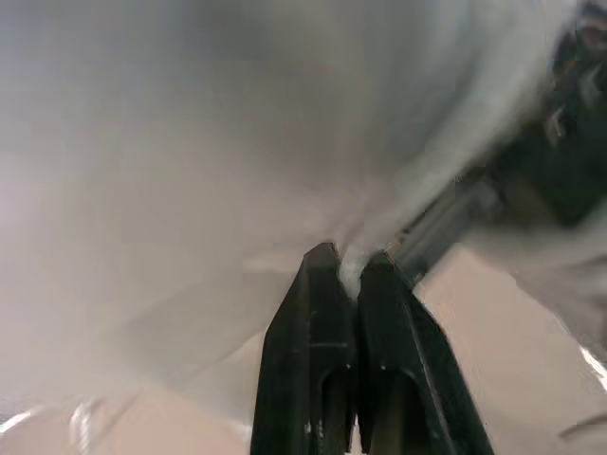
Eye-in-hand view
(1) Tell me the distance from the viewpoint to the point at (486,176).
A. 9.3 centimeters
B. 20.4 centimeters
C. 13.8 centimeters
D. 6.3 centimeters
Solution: A. 9.3 centimeters
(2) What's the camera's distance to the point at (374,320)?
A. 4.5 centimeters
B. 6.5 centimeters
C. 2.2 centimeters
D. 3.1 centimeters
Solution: B. 6.5 centimeters
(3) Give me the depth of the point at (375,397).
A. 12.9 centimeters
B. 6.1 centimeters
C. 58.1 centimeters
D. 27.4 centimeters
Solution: B. 6.1 centimeters
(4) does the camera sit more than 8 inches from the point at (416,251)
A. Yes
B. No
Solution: B. No
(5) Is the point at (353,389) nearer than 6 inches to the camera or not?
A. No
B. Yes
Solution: B. Yes
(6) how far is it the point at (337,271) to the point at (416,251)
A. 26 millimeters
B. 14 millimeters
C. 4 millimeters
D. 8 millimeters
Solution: A. 26 millimeters
